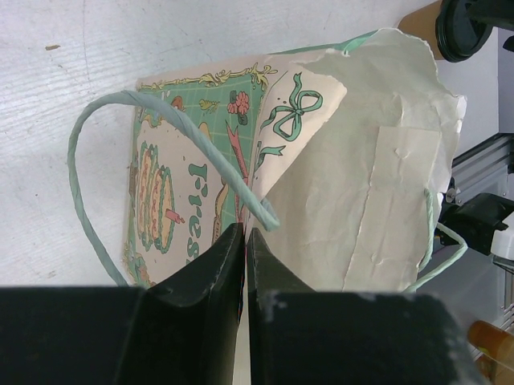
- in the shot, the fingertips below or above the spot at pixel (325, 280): Above
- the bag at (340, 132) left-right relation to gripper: Right
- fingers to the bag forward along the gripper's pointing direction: 0.107 metres
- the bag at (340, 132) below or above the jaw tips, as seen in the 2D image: Above
